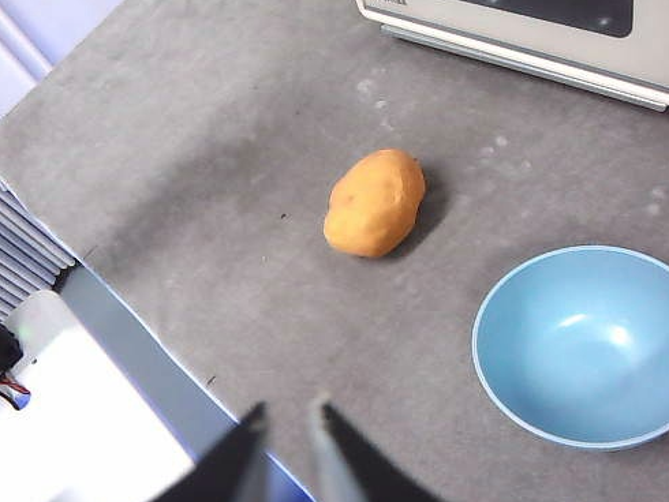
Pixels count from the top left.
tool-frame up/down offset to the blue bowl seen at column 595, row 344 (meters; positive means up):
-0.09
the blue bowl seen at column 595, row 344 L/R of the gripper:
right
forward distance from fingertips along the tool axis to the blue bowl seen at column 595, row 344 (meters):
0.23
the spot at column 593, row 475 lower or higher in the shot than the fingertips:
lower
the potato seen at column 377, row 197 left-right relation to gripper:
right
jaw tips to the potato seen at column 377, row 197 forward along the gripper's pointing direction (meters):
0.33
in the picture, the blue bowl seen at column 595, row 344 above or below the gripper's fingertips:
above
